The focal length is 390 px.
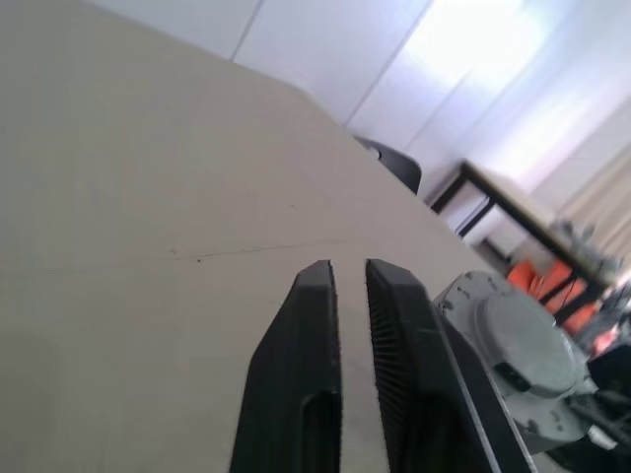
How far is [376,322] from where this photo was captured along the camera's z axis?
83 mm

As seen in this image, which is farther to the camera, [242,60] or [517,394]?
[242,60]

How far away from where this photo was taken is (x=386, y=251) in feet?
1.331

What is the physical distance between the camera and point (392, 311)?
72mm

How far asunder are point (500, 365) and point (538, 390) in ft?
0.073

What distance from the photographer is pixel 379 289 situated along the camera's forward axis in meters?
0.082

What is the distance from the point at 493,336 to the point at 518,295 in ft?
0.153

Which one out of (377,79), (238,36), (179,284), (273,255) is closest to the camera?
(179,284)

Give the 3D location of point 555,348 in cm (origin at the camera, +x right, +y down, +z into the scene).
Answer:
(11.7, 5.5, 18.8)

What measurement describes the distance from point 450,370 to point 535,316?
16.8 centimetres

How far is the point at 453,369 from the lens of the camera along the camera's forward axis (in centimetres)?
6.2

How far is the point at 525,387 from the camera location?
0.168m

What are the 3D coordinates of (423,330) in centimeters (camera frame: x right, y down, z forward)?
(1.9, 1.6, 6.7)

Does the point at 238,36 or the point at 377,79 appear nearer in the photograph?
the point at 238,36

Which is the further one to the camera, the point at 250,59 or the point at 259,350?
the point at 250,59

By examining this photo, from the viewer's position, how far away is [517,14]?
37.81 inches

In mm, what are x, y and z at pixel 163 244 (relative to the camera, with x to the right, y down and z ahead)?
(-88, 4, 222)

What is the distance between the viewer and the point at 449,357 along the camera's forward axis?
0.208 ft

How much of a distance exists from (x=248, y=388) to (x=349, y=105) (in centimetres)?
87.8

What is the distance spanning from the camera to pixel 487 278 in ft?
0.712

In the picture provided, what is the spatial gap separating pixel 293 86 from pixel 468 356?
75.8 centimetres

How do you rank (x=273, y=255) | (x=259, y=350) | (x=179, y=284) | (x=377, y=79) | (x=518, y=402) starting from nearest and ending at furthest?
(x=259, y=350) < (x=518, y=402) < (x=179, y=284) < (x=273, y=255) < (x=377, y=79)
